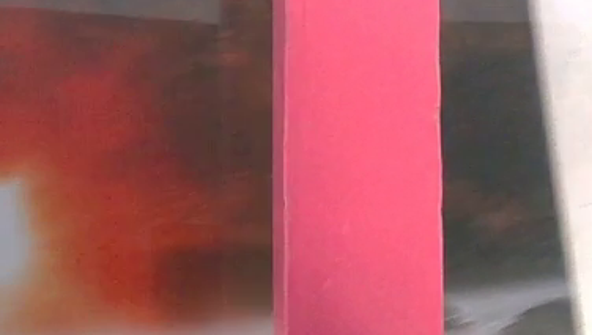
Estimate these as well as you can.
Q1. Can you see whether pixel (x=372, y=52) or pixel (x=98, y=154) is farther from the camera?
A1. pixel (x=98, y=154)

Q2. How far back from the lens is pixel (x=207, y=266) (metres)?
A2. 0.140

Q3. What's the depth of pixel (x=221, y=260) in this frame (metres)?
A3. 0.141

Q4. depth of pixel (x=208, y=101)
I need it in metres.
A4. 0.146

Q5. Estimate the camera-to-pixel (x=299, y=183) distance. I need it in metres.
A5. 0.088

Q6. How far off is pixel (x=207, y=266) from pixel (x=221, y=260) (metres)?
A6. 0.003

